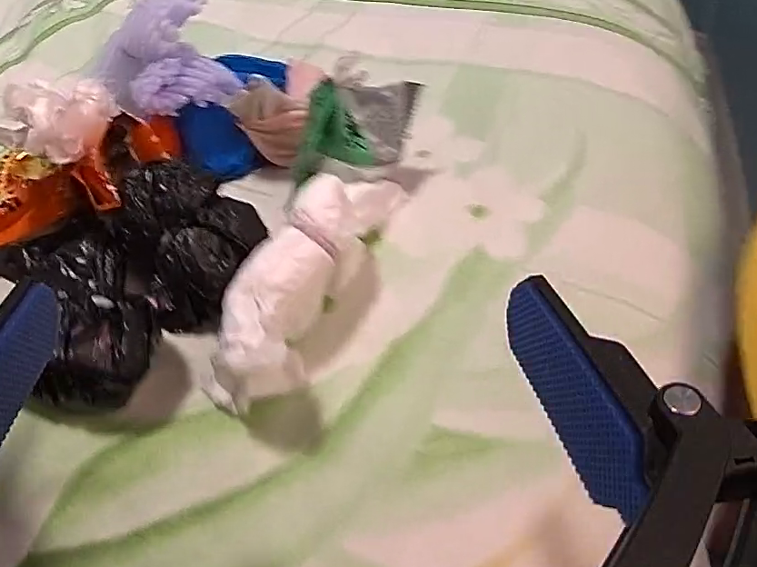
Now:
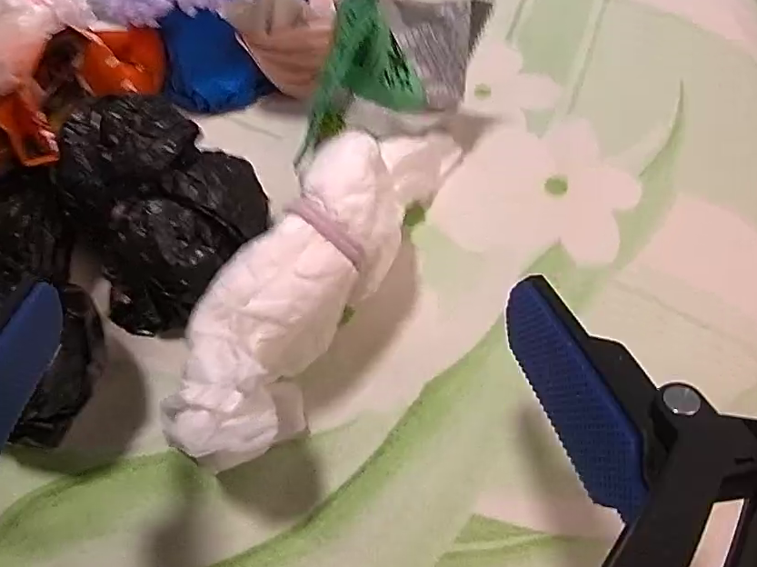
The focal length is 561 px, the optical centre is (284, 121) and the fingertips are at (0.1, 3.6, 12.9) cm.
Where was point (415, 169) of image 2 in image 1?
[371, 204]
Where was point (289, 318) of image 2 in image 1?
[290, 287]
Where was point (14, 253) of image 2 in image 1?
[84, 275]
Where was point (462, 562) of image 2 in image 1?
[429, 462]
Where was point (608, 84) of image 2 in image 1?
[521, 137]
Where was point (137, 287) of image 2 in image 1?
[179, 294]
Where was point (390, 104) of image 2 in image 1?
[350, 161]
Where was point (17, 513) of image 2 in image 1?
[90, 465]
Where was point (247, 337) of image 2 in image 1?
[263, 302]
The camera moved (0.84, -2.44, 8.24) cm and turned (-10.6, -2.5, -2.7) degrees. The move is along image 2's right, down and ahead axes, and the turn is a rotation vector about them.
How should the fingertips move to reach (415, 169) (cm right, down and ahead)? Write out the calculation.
Same point in image 1: (371, 204)
Lens distortion: small
Corrected for the turn = (371, 204) rotated by (10.6, 2.5, 2.7) degrees = (394, 104)
Parallax in y = 104 - 169 = -65 px
Pixels from centre = 104 - 121 = -17 px
Depth = (focal length * move down - pixels from centre * move ahead) / parallax = (561 * (-2.44) - (-17) * 8.24) / (-65) = (-1368.84 - (-140.08)) / (-65) = -1228.76 / (-65) = 18.9 cm
Right of the camera = (x - centre x) * depth / focal length = (415 - 284) * 18.9 / 561 = 4.4 cm
Down from the camera = (y - centre y) * depth / focal length = (169 - 121) * 18.9 / 561 = 1.6 cm
From the fingertips = (right, down, depth) - fingertips = (4.4, 1.6, 18.9) - (0.1, 3.6, 12.9) = (4.3, -2.0, 6.0) cm
Would closing now pinch that exact spot? no
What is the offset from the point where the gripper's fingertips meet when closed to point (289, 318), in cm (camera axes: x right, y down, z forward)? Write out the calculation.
Same point in image 1: (290, 287)
Lens distortion: small
Corrected for the turn = (290, 287) rotated by (10.6, 2.5, 2.7) degrees = (309, 180)
Parallax in y = 180 - 318 = -138 px
Pixels from centre = 180 - 121 = 59 px
Depth = (focal length * move down - pixels from centre * move ahead) / parallax = (561 * (-2.44) - 59 * 8.24) / (-138) = (-1368.84 - 486.16) / (-138) = -1855 / (-138) = 13.4 cm
Right of the camera: about 0.1 cm
Down from the camera: about 5.0 cm
From the fingertips = (right, down, depth) - fingertips = (0.1, 5.0, 13.4) - (0.1, 3.6, 12.9) = (0.0, 1.4, 0.5) cm
Would closing now pinch that exact spot? maybe
